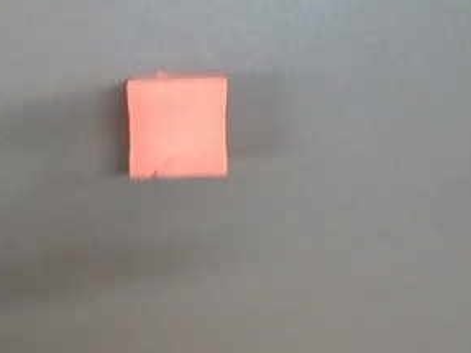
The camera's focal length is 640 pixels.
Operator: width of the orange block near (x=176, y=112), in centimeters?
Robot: approximately 6.1 cm
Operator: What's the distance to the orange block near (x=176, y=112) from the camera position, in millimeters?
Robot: approximately 409 mm
